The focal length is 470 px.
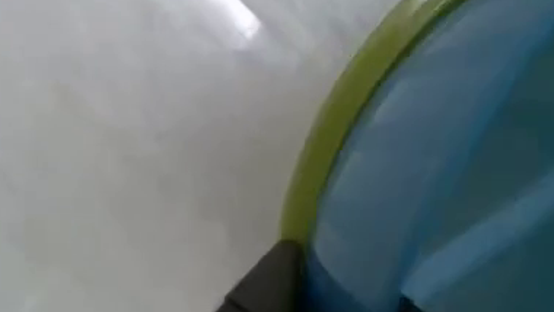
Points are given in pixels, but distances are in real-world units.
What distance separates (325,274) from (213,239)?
0.078m

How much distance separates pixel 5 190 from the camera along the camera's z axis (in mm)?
148

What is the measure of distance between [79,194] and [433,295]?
113 millimetres

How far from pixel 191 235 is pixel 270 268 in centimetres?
7.2

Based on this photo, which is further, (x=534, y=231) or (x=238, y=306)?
(x=534, y=231)

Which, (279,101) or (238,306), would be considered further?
(279,101)

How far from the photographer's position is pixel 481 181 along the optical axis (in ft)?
0.409

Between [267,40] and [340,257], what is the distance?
0.094 m

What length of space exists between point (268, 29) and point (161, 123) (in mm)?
46

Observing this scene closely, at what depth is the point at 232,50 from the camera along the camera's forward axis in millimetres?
154

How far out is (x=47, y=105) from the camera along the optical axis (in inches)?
5.87

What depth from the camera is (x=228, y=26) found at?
15.5 cm

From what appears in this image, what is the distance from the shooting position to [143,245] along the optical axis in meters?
0.153

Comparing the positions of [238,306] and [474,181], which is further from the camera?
[474,181]

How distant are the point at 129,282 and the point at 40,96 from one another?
66 millimetres

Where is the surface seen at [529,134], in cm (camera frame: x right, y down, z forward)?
(6.5, -0.5, 12.4)

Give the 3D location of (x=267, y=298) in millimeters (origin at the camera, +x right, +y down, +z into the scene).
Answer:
(-2, 23, 74)

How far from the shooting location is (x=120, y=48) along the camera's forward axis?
151 millimetres

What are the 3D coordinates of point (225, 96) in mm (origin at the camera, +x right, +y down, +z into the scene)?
(-17, -19, 157)

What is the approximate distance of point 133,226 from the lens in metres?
0.153

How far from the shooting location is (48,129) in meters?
0.149
